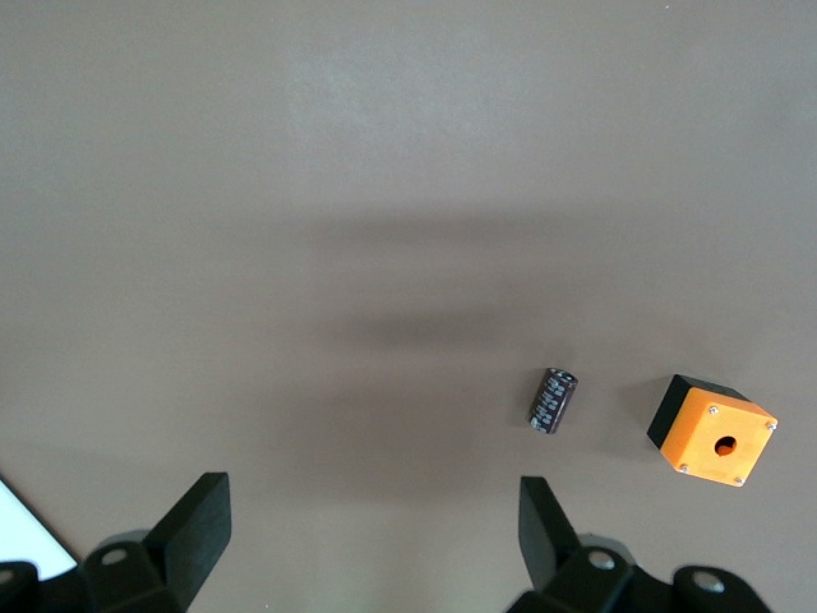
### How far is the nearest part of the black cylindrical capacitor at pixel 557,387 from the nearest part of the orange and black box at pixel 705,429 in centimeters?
9.8

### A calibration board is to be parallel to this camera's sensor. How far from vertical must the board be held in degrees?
73

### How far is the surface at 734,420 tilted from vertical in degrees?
88

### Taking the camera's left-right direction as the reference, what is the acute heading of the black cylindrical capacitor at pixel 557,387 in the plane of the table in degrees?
69

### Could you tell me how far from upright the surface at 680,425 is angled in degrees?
2

